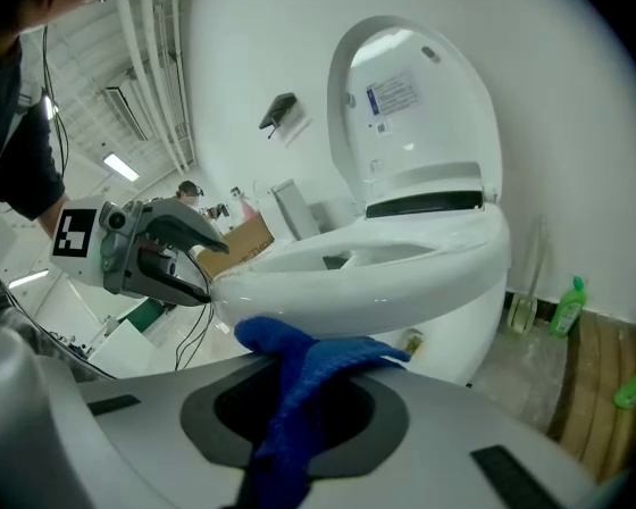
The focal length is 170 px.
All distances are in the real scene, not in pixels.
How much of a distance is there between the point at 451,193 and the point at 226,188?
10.680 feet

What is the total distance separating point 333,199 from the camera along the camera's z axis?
0.995 meters

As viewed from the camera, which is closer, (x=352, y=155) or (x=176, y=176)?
(x=352, y=155)

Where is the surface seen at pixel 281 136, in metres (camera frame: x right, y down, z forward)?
(-0.217, -0.745, 0.955)

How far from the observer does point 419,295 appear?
0.101 meters

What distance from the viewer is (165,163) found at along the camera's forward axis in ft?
9.556

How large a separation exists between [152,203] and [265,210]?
999 mm

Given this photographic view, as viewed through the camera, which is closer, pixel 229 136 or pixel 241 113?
pixel 241 113

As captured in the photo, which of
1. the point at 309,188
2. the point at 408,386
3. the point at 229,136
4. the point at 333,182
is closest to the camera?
the point at 408,386

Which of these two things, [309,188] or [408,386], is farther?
[309,188]

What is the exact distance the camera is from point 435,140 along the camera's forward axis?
0.347 meters

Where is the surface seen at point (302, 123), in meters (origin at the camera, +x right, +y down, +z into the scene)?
(-0.066, -0.680, 0.771)

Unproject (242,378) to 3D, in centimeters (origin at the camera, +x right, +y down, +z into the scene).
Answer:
(-3.1, 5.3, 5.8)

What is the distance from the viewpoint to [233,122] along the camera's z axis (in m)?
1.225

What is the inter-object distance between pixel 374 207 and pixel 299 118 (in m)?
0.676

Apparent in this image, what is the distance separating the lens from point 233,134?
1380 millimetres

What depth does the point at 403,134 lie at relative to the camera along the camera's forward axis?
15.67 inches

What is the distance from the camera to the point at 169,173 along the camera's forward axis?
3278 mm

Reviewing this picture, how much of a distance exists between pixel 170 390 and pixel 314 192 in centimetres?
114.4

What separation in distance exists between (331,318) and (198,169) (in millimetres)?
5166

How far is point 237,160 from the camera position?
1685mm

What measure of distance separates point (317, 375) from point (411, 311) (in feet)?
0.232

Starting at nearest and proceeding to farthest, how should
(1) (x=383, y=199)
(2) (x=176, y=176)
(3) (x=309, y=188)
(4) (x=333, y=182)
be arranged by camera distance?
(1) (x=383, y=199), (4) (x=333, y=182), (3) (x=309, y=188), (2) (x=176, y=176)
